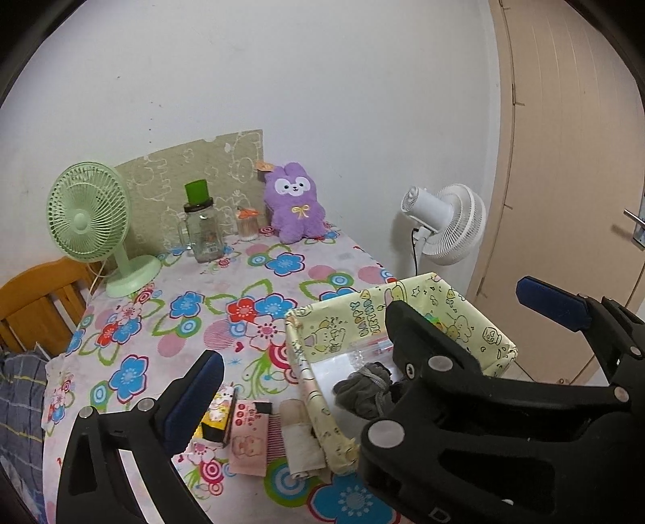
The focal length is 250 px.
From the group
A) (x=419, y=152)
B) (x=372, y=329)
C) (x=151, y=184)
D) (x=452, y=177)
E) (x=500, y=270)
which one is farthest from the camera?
(x=500, y=270)

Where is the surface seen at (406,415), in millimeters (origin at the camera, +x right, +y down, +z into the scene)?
(19, 32, 51)

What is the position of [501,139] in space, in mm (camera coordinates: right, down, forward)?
(815, -657, 788)

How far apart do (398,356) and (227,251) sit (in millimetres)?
573

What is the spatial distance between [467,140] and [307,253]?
87.7cm

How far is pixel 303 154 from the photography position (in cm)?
63.5

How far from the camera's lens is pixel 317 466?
7.27 inches

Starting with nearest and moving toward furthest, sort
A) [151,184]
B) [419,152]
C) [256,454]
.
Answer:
[256,454] < [151,184] < [419,152]

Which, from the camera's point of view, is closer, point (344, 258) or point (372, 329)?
point (372, 329)

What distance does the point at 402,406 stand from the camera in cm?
5.4

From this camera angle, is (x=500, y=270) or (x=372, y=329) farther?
(x=500, y=270)

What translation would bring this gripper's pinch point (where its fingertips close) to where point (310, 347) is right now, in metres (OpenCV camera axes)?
(-0.016, 0.040, 0.145)

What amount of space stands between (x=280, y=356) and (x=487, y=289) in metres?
1.26

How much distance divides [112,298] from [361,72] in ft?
3.00

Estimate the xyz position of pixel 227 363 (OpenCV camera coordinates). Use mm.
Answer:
(-133, 112, 308)

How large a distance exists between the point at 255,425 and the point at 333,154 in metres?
0.70

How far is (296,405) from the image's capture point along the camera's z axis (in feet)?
0.80

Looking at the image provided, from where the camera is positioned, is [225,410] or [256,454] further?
[225,410]

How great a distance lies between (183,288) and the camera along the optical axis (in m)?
0.46

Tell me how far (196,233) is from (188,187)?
0.11 m

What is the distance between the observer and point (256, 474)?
0.604ft

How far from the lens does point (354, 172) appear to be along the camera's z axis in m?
0.72

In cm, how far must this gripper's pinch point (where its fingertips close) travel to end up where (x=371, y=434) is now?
8.7

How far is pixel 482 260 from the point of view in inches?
45.04

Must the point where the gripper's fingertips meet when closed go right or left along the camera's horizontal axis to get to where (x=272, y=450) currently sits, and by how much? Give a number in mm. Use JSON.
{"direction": "left", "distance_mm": 55}

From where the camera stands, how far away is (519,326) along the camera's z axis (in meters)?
0.97

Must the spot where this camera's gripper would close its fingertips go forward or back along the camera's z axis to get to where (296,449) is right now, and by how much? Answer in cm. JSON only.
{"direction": "forward", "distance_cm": 7.1}
